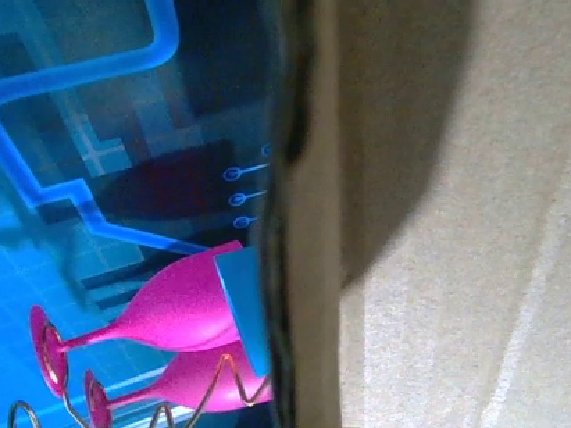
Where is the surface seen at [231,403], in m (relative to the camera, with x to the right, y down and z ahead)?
(-0.047, 0.164, 0.464)

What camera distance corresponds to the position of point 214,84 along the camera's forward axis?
0.432 meters

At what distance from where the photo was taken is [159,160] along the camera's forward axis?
471 mm

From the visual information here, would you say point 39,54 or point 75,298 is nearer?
point 39,54

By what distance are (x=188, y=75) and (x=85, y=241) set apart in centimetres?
19.6

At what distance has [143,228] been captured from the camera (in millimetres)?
529

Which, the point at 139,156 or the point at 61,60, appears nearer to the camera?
the point at 61,60

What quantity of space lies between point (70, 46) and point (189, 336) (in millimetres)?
222

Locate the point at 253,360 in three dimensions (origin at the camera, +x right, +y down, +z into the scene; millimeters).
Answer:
(-20, 94, 347)

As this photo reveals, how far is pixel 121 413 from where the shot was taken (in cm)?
76.9

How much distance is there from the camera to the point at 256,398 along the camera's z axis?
0.437 metres

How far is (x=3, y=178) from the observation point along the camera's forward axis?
0.437 metres

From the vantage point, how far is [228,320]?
426 mm

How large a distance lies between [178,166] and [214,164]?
3.2 cm

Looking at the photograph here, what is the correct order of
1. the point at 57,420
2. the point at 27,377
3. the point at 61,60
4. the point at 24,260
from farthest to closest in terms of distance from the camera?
the point at 57,420 > the point at 27,377 > the point at 24,260 > the point at 61,60

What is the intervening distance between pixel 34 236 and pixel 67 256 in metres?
0.040

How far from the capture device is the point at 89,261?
540 millimetres

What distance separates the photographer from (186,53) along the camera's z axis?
40.6 cm

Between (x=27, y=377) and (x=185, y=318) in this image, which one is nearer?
(x=185, y=318)

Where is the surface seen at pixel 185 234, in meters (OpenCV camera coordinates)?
(-0.099, 0.021, 0.553)

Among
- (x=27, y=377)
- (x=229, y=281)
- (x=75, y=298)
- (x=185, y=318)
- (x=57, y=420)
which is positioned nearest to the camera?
(x=229, y=281)

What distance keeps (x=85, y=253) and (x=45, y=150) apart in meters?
0.130

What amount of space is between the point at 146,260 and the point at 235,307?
242 mm
